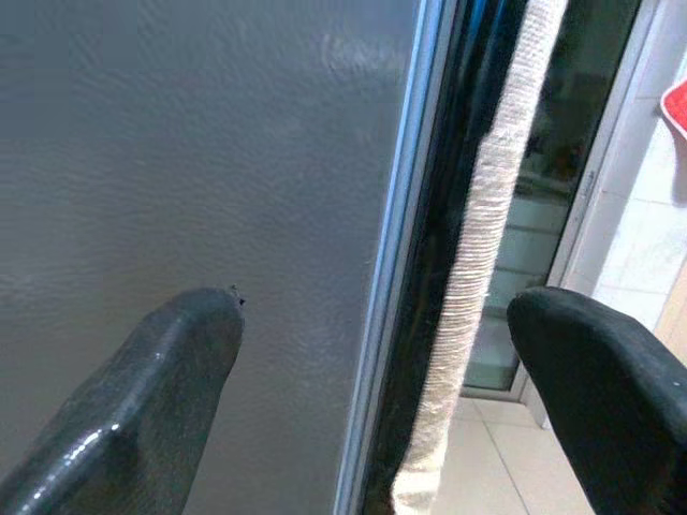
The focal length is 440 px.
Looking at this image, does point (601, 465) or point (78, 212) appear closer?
point (601, 465)

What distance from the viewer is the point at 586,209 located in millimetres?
1188

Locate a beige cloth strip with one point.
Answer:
(472, 268)

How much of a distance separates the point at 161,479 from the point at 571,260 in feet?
4.393

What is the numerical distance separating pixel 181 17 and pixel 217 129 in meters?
0.032

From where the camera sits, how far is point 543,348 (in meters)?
0.088

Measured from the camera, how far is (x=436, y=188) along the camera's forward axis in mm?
142

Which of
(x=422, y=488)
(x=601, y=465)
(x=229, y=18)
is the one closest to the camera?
(x=601, y=465)

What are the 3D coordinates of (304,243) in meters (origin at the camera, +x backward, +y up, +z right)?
(-0.150, 0.004, -0.014)

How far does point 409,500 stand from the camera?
0.629ft

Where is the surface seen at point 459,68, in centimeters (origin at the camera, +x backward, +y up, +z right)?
(-12.8, 5.5, 3.3)

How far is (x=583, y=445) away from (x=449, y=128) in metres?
0.094

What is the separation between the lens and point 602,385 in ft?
0.227

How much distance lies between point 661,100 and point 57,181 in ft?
4.096

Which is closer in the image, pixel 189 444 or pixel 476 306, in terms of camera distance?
pixel 189 444

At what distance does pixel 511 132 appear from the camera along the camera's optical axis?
0.133m

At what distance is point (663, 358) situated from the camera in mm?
64

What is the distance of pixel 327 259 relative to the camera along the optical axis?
15.2cm
